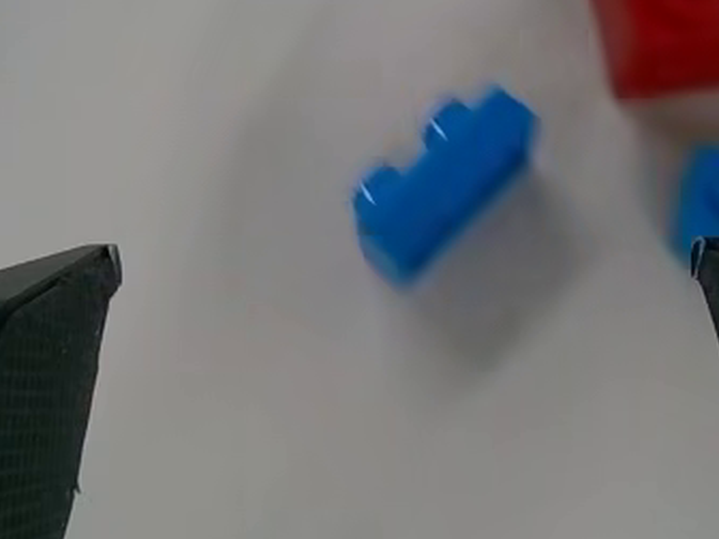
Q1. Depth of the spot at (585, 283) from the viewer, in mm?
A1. The camera is 143 mm from the spot at (585, 283).

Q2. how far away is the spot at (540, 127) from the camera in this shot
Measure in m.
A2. Roughly 0.15 m from the viewpoint.

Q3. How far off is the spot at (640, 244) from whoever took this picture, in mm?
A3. 144 mm from the camera.

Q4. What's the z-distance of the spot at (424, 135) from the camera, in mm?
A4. I'd estimate 142 mm.

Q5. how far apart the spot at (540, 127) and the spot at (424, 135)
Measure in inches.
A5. About 1 in, straight-line.

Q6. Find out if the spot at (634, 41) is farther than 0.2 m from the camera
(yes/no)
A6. no

